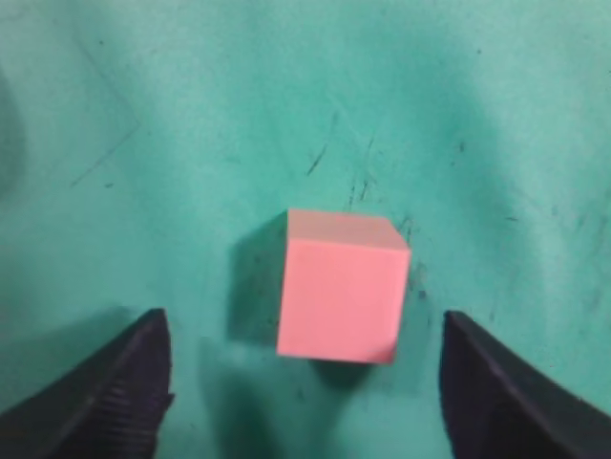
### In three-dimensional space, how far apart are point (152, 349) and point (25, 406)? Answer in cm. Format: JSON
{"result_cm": 3.0}

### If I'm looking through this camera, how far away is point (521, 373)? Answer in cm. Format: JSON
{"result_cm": 8.8}

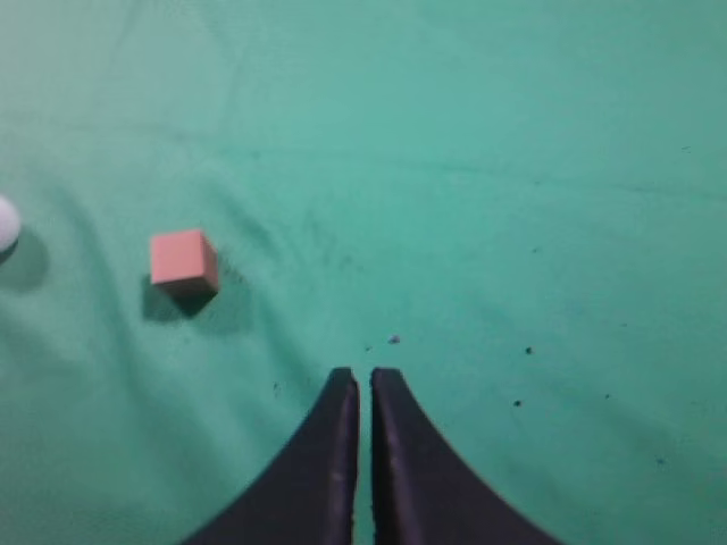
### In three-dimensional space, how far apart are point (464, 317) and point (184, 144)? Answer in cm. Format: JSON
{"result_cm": 19.8}

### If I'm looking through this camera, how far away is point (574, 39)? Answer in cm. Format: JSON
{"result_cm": 35.9}

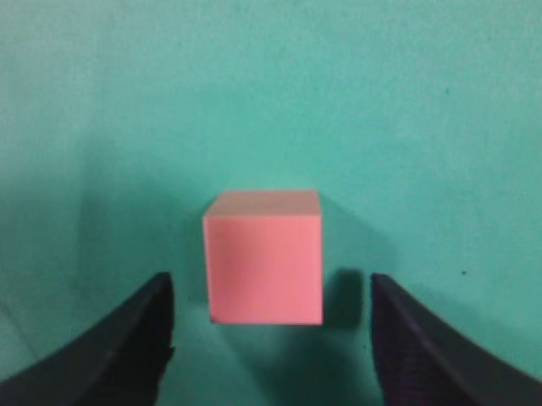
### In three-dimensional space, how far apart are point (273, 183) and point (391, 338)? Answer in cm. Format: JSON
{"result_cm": 6.0}

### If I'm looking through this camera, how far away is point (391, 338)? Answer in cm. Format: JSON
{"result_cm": 9.8}

